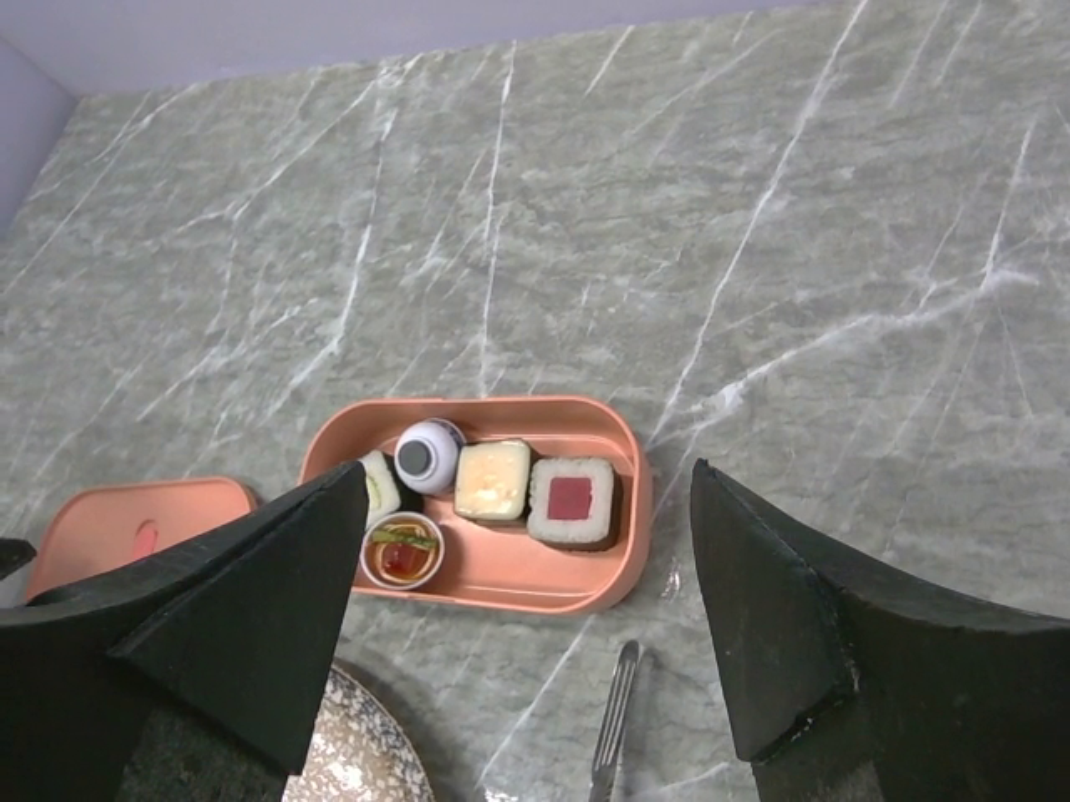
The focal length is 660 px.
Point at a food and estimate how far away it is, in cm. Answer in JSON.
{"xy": [570, 517], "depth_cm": 31.1}
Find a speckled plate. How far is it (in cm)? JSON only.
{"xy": [361, 759], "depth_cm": 32.3}
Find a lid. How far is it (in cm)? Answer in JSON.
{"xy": [109, 527], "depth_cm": 44.8}
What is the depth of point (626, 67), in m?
0.45
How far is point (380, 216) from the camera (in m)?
0.48
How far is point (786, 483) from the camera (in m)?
0.31
